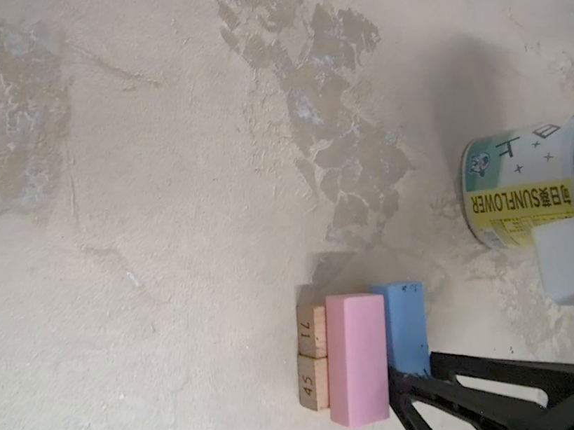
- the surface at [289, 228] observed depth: 26.8cm
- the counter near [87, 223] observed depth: 19.9cm
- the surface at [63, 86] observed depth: 19.6cm
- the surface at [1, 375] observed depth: 17.4cm
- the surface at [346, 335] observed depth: 24.9cm
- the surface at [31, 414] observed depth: 18.0cm
